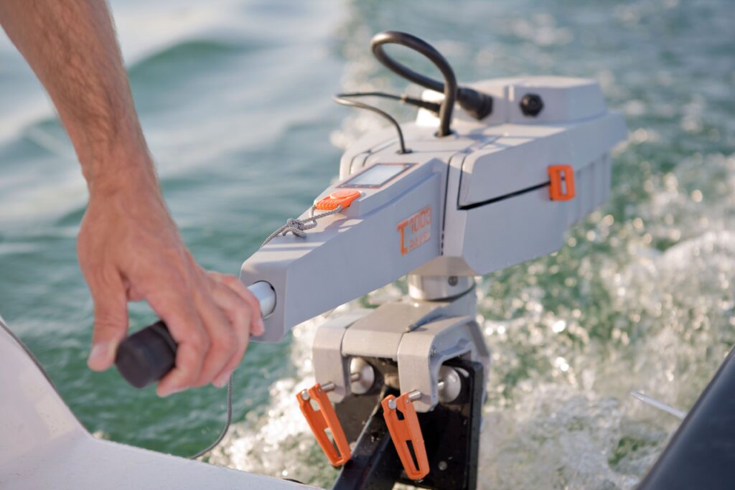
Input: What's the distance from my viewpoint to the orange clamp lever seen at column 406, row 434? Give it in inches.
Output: Roughly 50.1 in.
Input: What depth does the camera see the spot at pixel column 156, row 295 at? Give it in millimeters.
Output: It's roughly 942 mm from the lens.
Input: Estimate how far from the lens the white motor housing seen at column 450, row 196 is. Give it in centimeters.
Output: The white motor housing seen at column 450, row 196 sits about 134.4 cm away.
